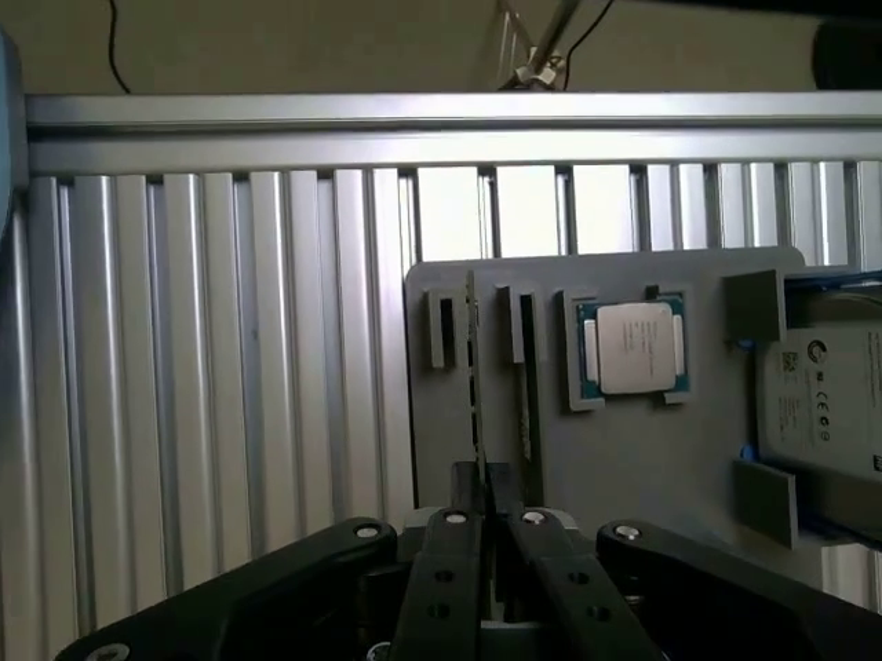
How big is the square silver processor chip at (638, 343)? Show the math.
Actual span: about 4.2 cm
Opposite edges: (636, 302), (642, 392)
Span in pixels = sqrt((642 - 636)^2 + (392 - 302)^2) = 90 px
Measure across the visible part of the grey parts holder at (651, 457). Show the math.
Actual span: about 17.0 cm
Opposite edges: (414, 434), (751, 417)
Span in pixels = sqrt((751 - 414)^2 + (434 - 417)^2) = 337 px
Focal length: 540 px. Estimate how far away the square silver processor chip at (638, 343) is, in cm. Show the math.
Depth = focal length * actual span / span in pixels = 540 * 4.2 / 90 = 25.2 cm
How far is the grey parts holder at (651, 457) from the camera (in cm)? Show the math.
Depth = focal length * actual span / span in pixels = 540 * 17.0 / 337 = 27.2 cm
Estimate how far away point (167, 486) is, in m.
0.26
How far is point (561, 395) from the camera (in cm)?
26.3
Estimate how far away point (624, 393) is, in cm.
26.6
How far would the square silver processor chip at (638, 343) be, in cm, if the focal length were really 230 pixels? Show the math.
Depth = focal length * actual span / span in pixels = 230 * 4.2 / 90 = 10.7 cm
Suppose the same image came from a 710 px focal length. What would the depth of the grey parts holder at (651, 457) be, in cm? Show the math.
Depth = focal length * actual span / span in pixels = 710 * 17.0 / 337 = 35.8 cm
